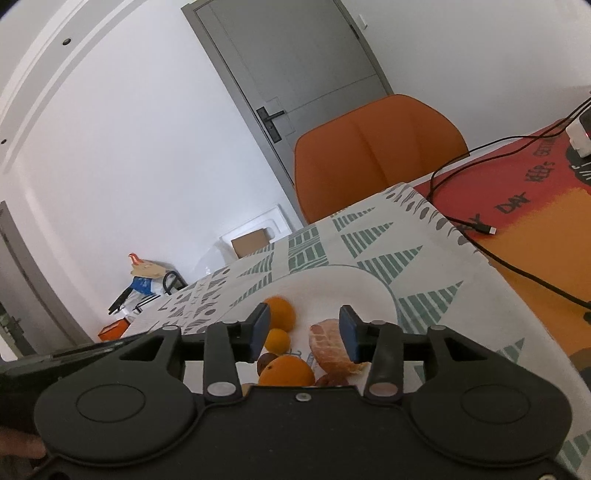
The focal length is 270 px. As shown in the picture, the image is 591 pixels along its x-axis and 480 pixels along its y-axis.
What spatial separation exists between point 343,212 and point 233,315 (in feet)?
0.867

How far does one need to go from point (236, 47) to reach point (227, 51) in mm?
59

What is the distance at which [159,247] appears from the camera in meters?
1.851

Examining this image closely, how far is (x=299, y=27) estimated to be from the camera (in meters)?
1.284

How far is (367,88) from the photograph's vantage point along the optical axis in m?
1.445

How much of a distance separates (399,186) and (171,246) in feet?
5.899

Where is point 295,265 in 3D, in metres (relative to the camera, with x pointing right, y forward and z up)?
(-0.013, 0.394, -0.028)

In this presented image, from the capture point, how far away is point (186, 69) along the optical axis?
4.477 ft

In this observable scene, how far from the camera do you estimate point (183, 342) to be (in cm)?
8.6

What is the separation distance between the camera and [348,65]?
54.61 inches

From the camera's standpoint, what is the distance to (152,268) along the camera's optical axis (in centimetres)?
179.6

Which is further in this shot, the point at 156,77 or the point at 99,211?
the point at 99,211

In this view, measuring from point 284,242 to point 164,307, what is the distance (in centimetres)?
30.5

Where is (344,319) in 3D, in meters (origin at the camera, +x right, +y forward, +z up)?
(0.017, 0.115, -0.032)

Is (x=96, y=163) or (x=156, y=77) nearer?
(x=156, y=77)

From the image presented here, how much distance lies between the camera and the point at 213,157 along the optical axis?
161.1 centimetres

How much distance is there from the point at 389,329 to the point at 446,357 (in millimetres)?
27

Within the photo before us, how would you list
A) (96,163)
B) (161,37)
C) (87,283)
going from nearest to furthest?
1. (161,37)
2. (96,163)
3. (87,283)

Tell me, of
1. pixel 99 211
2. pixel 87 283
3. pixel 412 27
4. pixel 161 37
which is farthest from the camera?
pixel 87 283

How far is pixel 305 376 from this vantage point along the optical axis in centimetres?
17.7

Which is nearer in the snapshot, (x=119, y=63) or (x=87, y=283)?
(x=119, y=63)

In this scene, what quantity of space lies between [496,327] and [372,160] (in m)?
0.642

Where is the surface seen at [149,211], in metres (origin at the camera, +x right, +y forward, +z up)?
(-1.106, 1.737, 0.244)
